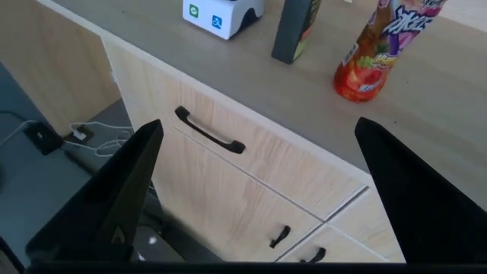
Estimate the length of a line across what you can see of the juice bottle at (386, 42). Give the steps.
Physical size ~ 4.8 cm
Endpoints: (364, 26), (401, 53)
Apparent size = sqrt((401 - 364)**2 + (53 - 26)**2) = 46 px
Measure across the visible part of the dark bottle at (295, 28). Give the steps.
Physical size ~ 4.2 cm
Endpoints: (279, 23), (307, 33)
Apparent size = sqrt((307 - 279)**2 + (33 - 23)**2) = 30 px
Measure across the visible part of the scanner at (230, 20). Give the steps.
Physical size ~ 11.5 cm
Endpoints: (186, 20), (256, 20)
Apparent size = 256 - 186 = 70 px
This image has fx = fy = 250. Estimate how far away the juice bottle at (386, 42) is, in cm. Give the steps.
Depth = focal length * physical size / apparent size = 250 * 4.8 / 46 = 26.1 cm
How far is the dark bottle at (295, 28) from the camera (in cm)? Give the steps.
Depth = focal length * physical size / apparent size = 250 * 4.2 / 30 = 35.0 cm
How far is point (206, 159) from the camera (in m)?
0.482
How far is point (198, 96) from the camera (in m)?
0.343
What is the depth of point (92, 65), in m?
1.225
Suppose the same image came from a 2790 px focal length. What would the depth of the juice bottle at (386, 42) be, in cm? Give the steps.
Depth = focal length * physical size / apparent size = 2790 * 4.8 / 46 = 291.1 cm
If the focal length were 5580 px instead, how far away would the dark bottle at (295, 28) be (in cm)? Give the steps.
Depth = focal length * physical size / apparent size = 5580 * 4.2 / 30 = 781.2 cm
